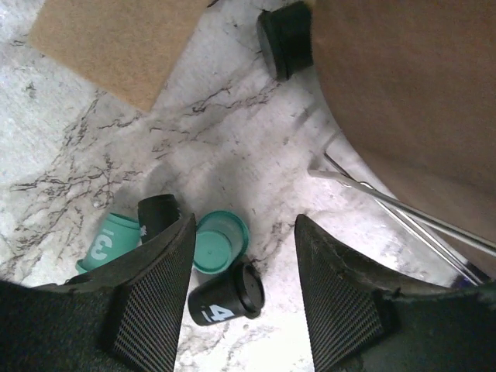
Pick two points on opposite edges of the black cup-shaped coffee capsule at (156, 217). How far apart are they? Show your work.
Actual size ~ 2.5 cm
Endpoints: (139, 222), (179, 211)
Apparent size = sqrt((179 - 139)**2 + (222 - 211)**2) = 41 px
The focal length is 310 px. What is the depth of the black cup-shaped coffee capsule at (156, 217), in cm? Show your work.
Depth = focal length * actual size / apparent size = 310 * 2.5 / 41 = 18.9 cm
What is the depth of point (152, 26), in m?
0.20
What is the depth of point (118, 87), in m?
0.20
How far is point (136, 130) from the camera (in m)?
0.21
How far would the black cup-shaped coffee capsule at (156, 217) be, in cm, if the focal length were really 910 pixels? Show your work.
Depth = focal length * actual size / apparent size = 910 * 2.5 / 41 = 55.5 cm
